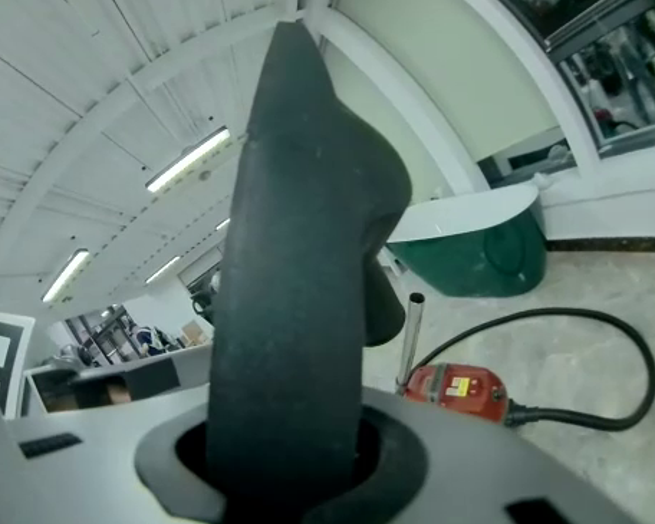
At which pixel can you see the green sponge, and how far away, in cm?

This photo doesn't show any green sponge.

Roughly how far is pixel column 275, row 187 from the vacuum located at column 460, row 389 in the actual scene?

71.6 cm

Give me the depth of pixel column 473, row 292.

138.9 cm

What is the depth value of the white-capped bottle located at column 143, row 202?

This photo doesn't show any white-capped bottle.

What's nearer the camera in this picture, pixel column 437, row 111 or the green tub located at column 480, row 256?

The green tub located at column 480, row 256

At which pixel can you see the wand, and how far away, in cm?

column 412, row 335, 43.7 cm

